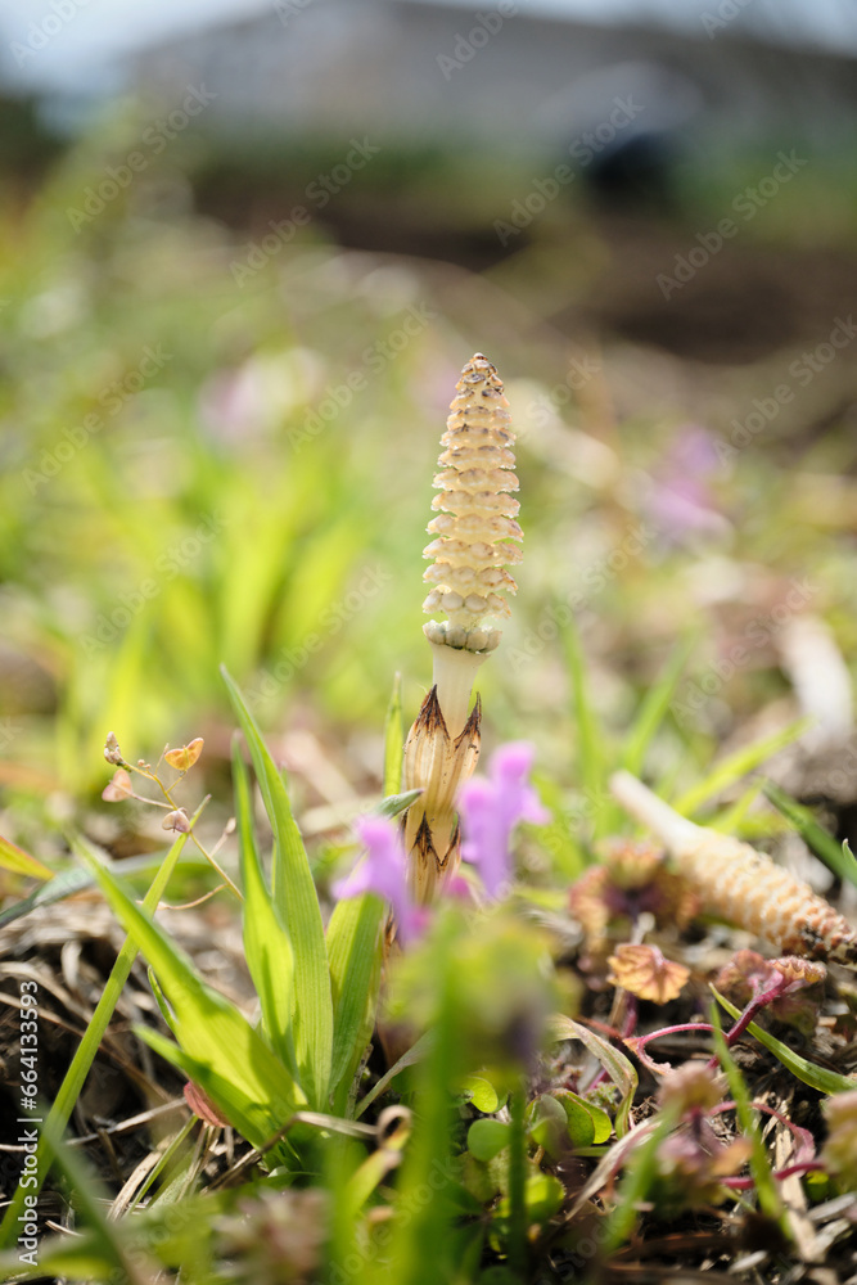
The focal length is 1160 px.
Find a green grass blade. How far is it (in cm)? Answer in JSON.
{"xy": [294, 916], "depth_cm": 11.9}
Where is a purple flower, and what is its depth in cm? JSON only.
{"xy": [499, 812], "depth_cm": 10.4}
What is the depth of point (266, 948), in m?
0.120
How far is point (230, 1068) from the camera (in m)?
0.115
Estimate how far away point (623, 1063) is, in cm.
12.2
